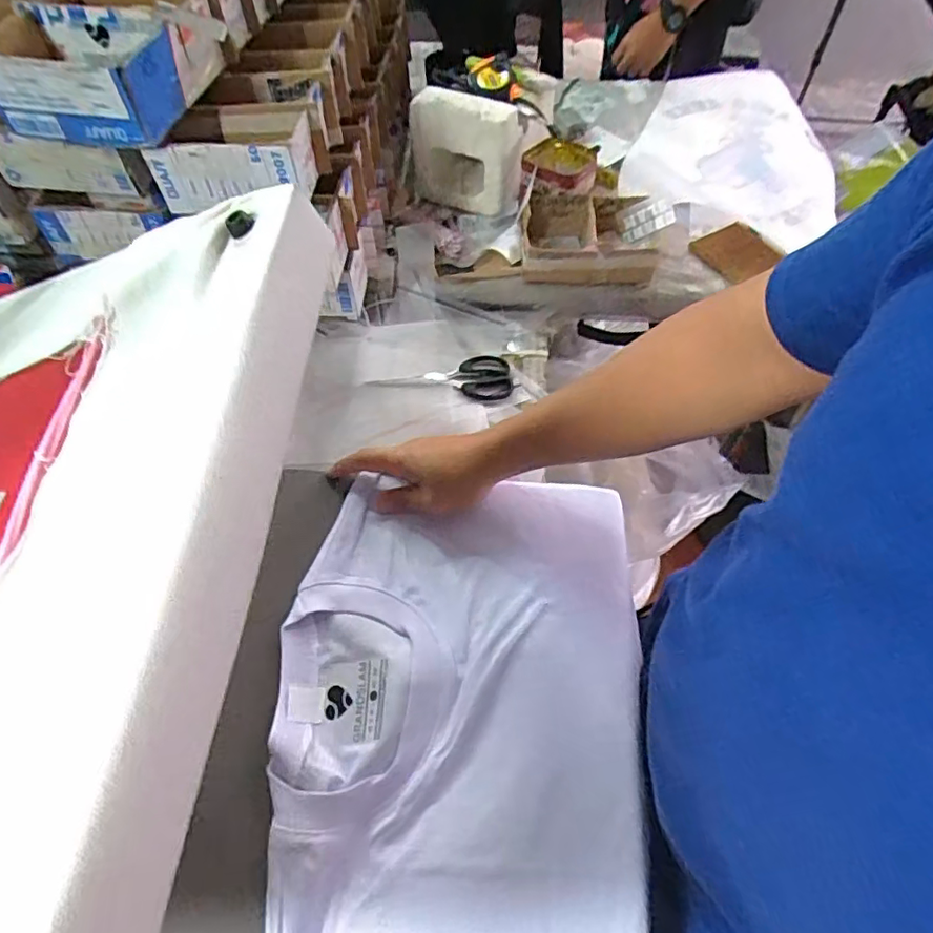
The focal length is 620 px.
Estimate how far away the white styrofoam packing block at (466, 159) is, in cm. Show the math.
Opposite edges: (466, 93), (466, 212)
Actual size ≈ 17.2 cm
Size in pixels = 212 − 93 = 119 px
Depth = focal length × actual size / size in pixels = 620 × 17.2 / 119 = 89.6 cm
